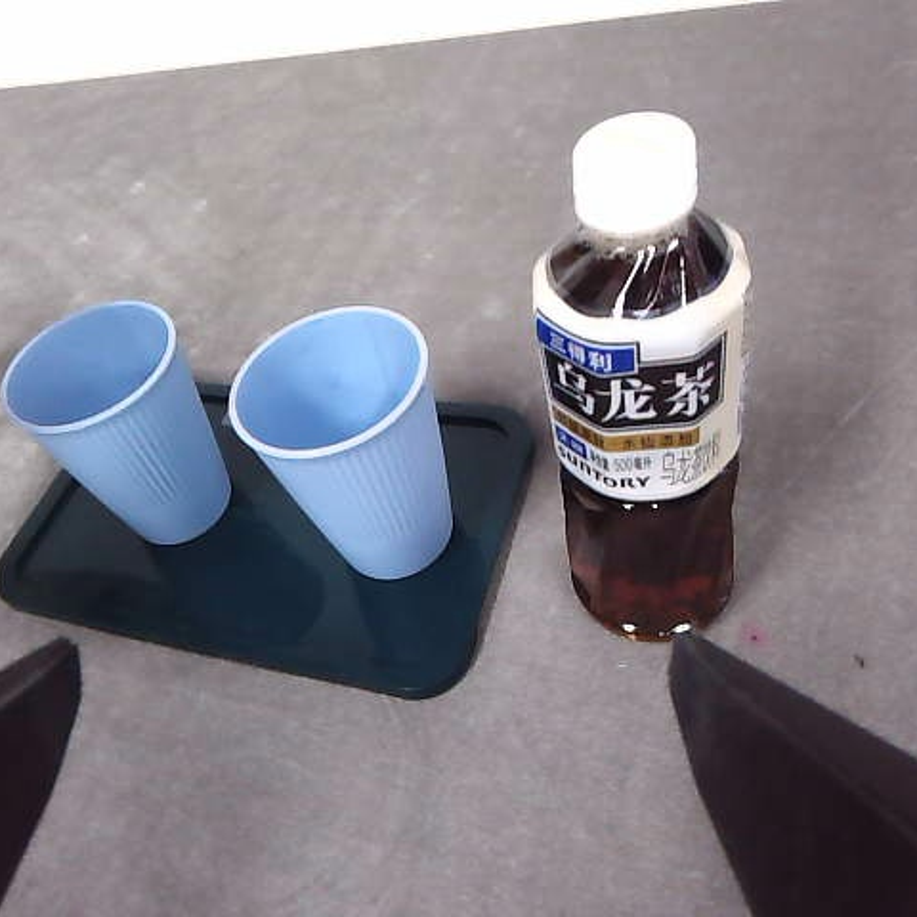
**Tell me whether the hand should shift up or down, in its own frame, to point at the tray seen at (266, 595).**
Move down.

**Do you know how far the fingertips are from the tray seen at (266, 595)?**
298 mm in a straight line.

